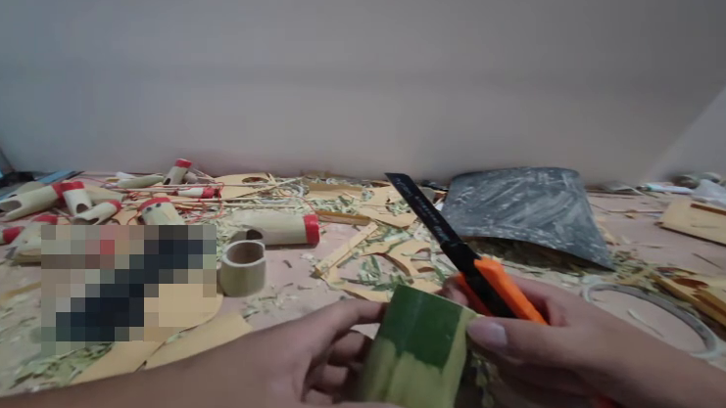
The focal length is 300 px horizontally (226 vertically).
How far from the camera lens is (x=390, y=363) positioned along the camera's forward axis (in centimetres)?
19.0

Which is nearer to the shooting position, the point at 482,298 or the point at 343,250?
the point at 482,298

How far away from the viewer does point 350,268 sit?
0.369 m

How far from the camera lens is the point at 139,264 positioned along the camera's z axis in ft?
1.074

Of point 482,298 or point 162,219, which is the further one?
point 162,219

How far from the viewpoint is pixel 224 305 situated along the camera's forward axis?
0.300 m

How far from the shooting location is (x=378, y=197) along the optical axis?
51.1 cm

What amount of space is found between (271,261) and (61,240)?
249 mm

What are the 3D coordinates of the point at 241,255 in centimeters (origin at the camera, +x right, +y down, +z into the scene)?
(-13.1, 7.4, 33.1)

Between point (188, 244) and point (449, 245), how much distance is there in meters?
0.298

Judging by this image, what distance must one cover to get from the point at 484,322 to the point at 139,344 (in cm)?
25.4

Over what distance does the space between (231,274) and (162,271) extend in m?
0.093

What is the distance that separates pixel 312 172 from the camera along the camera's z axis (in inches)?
22.83

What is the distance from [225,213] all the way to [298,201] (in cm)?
11.7

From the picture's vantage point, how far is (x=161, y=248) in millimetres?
347

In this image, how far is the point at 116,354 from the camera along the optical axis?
23.9 cm

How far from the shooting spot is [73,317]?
0.857 ft

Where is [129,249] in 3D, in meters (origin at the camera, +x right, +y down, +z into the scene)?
(-0.273, 0.073, 0.337)

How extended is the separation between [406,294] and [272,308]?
0.509 feet

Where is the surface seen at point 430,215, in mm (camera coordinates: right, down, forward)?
(45, 9, 230)
